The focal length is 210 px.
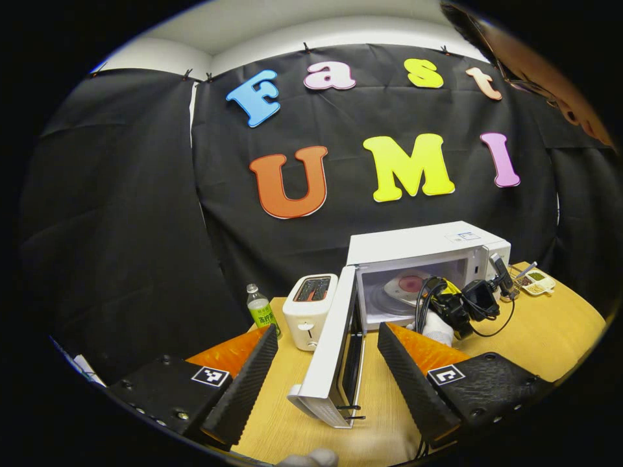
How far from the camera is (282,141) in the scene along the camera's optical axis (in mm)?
740

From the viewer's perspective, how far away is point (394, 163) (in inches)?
27.94

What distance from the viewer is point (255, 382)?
0.083 m

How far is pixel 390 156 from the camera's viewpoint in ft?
2.320

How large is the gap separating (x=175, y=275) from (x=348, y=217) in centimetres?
70.3

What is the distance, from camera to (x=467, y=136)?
614 millimetres

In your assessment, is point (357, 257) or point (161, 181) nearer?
point (357, 257)

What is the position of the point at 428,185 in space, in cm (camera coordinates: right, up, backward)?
(45.3, 21.6, -69.9)

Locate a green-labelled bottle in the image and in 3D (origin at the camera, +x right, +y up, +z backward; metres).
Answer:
[259, 311], at (-0.134, -0.219, -0.478)

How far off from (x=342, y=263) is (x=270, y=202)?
14.78 inches

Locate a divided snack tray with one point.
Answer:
(535, 280)

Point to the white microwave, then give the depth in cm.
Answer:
(431, 243), 44.2 cm

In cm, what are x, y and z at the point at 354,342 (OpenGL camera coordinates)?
(8.8, -27.3, -39.4)

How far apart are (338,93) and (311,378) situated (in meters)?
0.983

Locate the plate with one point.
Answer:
[407,284]

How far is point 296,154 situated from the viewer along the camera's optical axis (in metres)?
0.741

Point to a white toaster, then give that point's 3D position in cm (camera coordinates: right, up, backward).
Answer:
[308,309], at (-0.9, -18.5, -42.2)

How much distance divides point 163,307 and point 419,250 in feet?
2.808

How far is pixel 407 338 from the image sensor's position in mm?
105

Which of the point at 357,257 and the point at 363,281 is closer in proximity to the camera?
the point at 357,257

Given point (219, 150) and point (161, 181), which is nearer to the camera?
point (161, 181)

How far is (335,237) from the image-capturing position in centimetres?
76.4
